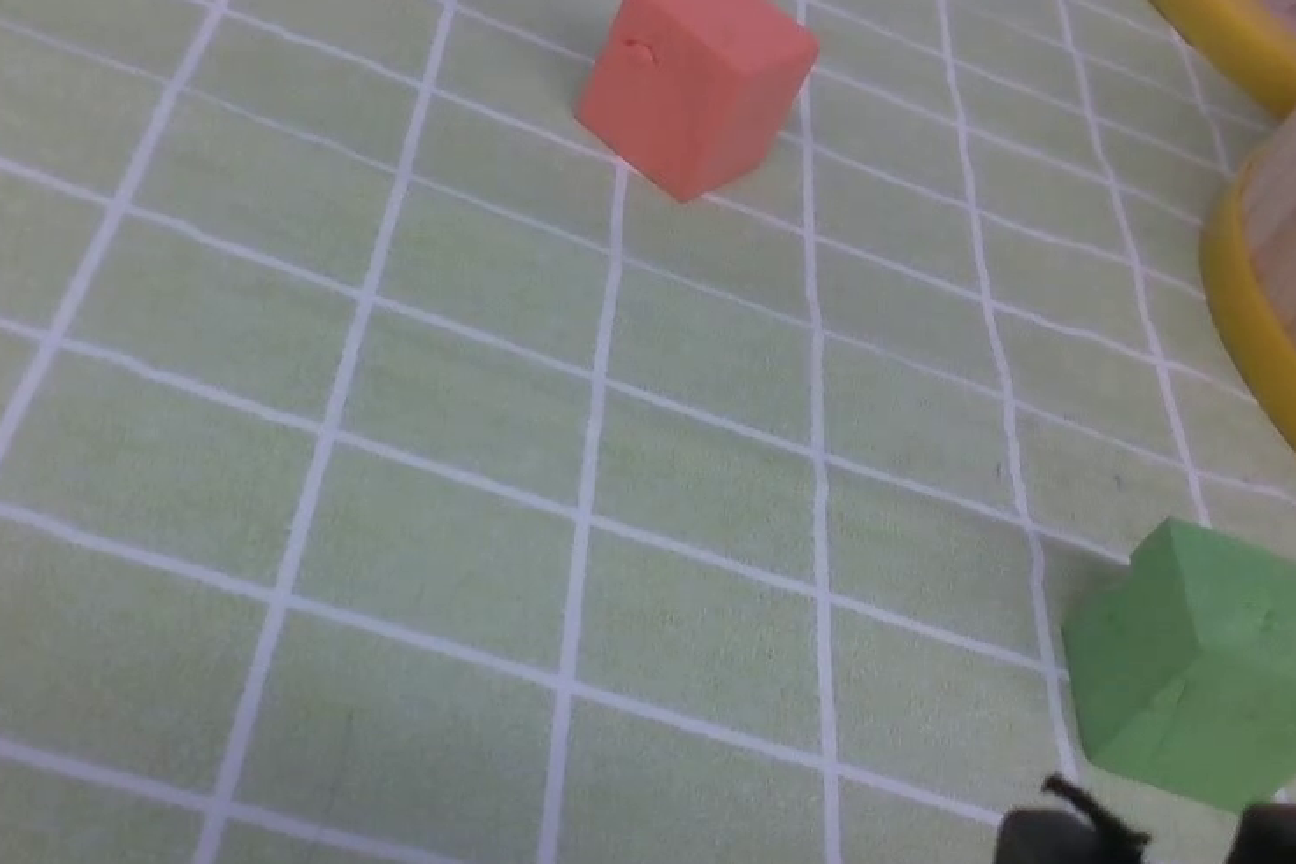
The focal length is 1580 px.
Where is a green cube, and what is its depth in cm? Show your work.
Position in the image: (1214, 664)
Edges: (1170, 789), (1260, 547)
Apparent size = √((1260 - 1170)² + (789 - 547)²) = 258 px
Real size ≈ 4.7 cm
Distance = focal length × real size / apparent size = 1580 × 4.7 / 258 = 28.8 cm
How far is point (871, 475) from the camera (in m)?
0.325
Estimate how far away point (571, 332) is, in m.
0.319
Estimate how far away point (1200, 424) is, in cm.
38.6
